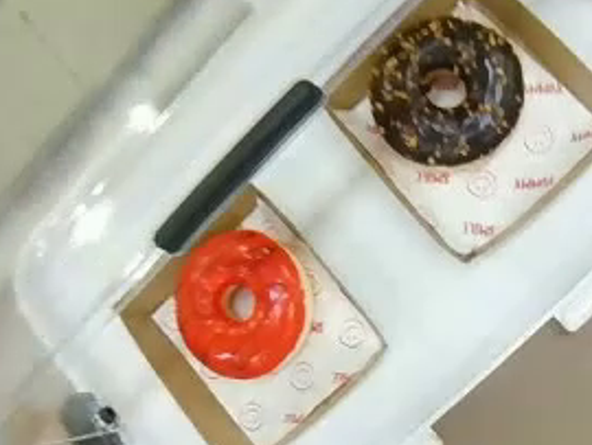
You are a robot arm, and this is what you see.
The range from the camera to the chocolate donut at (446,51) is 452 mm.
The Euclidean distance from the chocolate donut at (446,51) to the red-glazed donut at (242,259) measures 178 mm.
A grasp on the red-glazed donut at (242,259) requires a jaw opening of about 86 mm.
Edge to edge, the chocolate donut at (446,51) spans 92 mm.
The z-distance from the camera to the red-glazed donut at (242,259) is 493 mm.
